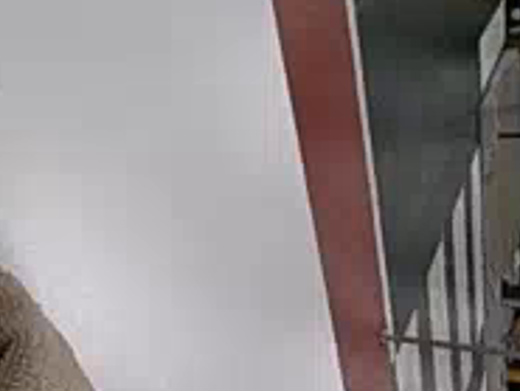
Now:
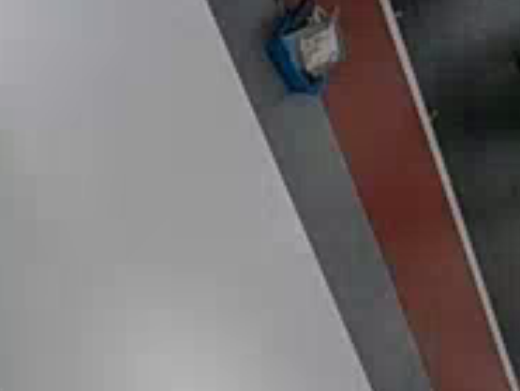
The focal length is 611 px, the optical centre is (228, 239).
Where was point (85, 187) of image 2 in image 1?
out of view
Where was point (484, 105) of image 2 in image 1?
[407, 14]
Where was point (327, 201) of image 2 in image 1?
hidden
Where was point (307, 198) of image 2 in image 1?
hidden
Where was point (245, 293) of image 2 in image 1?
out of view
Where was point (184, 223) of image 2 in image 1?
out of view
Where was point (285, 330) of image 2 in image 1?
out of view
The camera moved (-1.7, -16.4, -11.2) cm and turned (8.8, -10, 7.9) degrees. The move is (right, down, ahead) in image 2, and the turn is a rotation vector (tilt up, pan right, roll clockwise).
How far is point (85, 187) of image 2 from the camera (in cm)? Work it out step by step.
Same point in image 1: out of view, so can't triangulate
Depth: about 31.3 cm
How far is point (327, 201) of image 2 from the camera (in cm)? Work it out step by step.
Same point in image 1: hidden, so can't triangulate
Depth: about 216.8 cm
